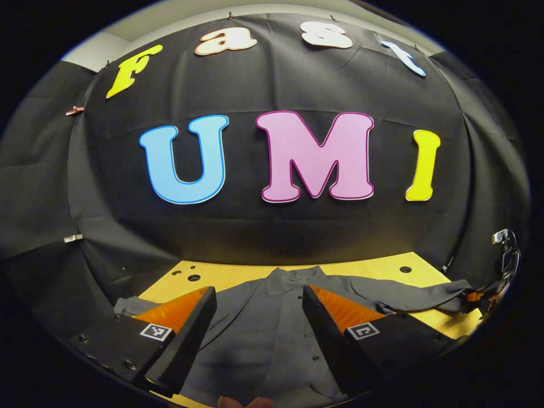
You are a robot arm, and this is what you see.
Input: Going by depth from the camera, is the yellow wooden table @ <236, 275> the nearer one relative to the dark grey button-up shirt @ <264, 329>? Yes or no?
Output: No
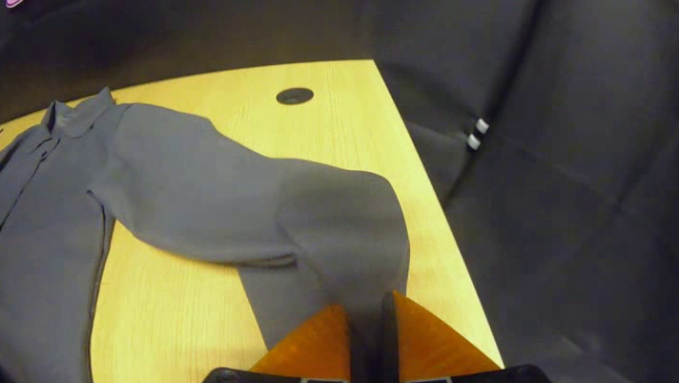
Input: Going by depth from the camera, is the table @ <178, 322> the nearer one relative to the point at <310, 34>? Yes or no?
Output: Yes
